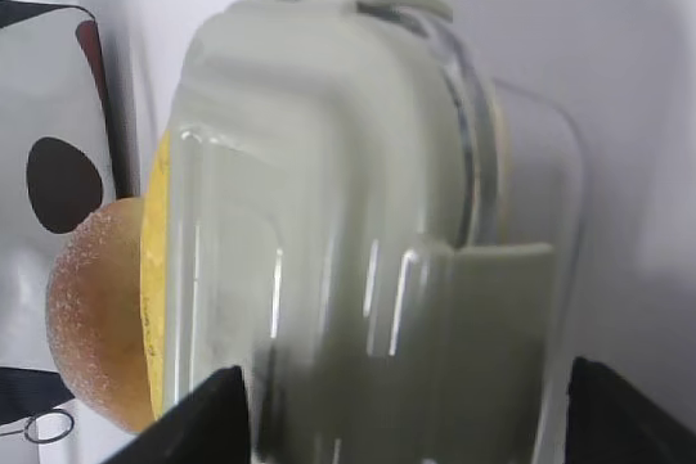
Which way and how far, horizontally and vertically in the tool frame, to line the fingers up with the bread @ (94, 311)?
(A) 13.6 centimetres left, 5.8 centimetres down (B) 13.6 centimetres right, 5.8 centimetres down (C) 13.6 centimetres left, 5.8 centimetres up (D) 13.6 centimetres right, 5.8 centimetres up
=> A
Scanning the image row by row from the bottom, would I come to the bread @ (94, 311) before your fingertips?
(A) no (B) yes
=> A
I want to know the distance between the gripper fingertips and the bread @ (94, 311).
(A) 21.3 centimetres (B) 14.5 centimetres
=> A
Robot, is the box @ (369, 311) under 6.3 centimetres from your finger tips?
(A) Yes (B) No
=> A
